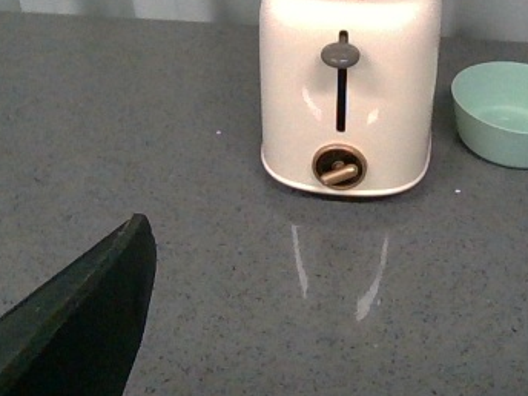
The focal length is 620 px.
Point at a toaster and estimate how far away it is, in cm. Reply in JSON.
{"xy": [347, 45], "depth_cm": 38.4}
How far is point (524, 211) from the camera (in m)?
0.47
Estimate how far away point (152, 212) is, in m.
0.46
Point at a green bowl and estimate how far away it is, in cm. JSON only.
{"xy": [521, 114], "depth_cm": 58.6}
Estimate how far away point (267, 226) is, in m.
0.45
